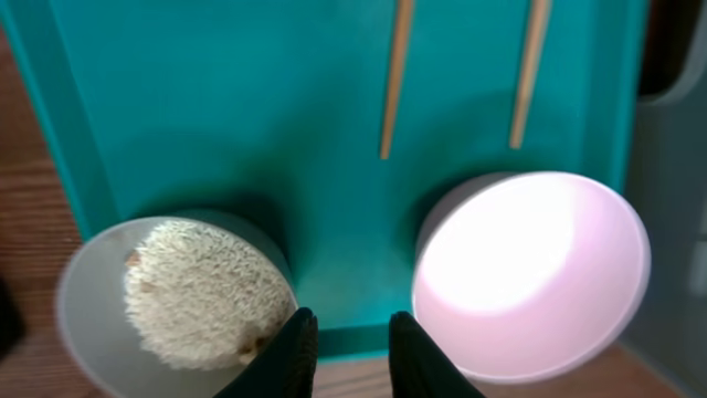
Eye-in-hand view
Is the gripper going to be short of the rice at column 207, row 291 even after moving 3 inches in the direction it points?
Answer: Yes
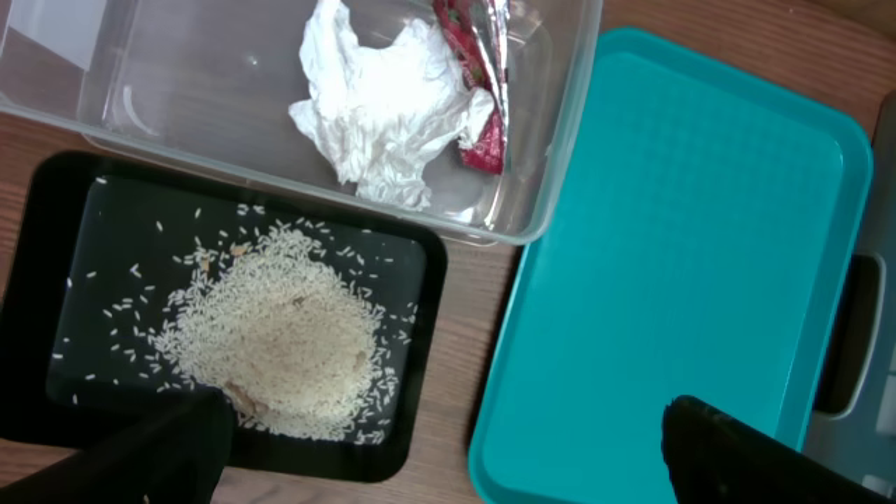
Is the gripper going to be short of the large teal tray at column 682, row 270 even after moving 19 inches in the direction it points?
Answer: No
